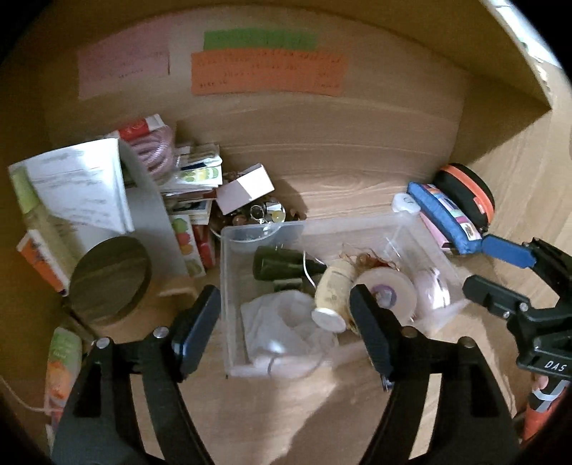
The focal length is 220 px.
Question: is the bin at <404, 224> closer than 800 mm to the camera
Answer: yes

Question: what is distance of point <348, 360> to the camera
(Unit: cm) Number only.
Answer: 21.7

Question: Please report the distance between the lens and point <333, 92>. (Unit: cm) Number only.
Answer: 29.0

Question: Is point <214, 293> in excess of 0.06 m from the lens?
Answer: yes

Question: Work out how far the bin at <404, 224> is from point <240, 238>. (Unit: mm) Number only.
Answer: 270

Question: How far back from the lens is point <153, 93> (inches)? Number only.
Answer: 8.6

